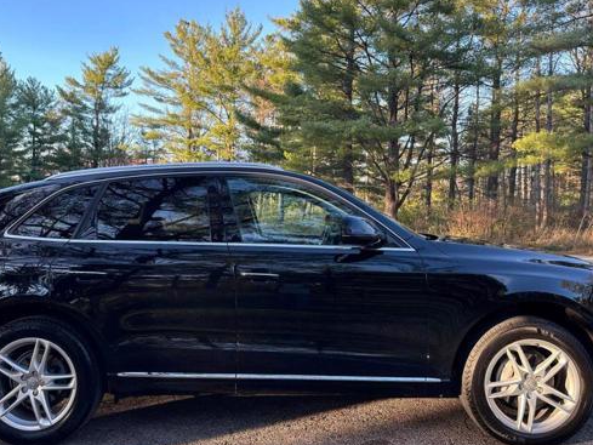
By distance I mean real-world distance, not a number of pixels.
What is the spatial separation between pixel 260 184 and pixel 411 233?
3.49 ft

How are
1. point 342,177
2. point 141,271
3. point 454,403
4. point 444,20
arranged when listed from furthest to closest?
point 342,177 → point 444,20 → point 454,403 → point 141,271

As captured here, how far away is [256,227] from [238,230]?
0.12 meters

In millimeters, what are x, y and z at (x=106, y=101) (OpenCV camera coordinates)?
(-18780, -11971, 46755)

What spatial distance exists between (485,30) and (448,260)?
21226mm

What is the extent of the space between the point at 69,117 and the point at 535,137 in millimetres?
42259

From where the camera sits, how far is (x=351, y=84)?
2159cm

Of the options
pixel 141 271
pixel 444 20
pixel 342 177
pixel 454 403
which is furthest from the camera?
pixel 342 177

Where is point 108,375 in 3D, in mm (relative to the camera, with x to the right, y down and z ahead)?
(-1204, 976, 3094)

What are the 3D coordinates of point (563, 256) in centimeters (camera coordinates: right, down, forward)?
(191, 24, 352)

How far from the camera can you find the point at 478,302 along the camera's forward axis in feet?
10.1

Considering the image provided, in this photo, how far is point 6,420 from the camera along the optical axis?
9.99ft

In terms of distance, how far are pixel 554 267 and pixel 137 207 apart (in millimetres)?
2747

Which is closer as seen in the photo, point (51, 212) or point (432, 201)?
point (51, 212)

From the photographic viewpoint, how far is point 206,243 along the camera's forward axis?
10.1ft

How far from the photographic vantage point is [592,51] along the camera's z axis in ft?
60.3

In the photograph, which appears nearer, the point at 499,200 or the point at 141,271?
the point at 141,271

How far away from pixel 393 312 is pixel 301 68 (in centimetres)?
1945

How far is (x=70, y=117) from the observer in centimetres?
4531

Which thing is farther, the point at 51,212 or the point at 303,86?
the point at 303,86

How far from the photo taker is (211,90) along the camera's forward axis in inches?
1329

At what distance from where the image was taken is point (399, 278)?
3065 millimetres

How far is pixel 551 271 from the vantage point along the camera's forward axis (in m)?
3.12
